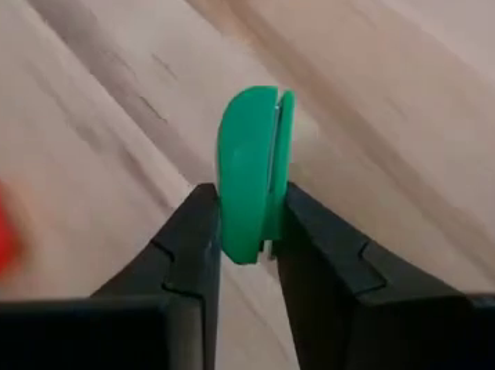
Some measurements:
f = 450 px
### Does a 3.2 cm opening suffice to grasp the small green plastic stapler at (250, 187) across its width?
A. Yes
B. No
A

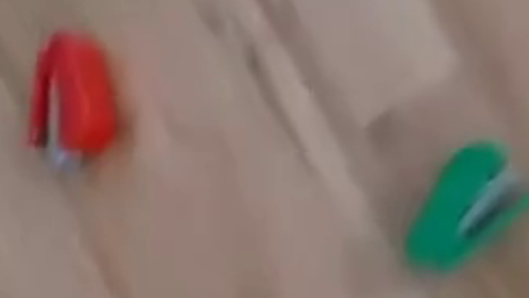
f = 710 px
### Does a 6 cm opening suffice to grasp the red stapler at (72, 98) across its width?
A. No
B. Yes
B

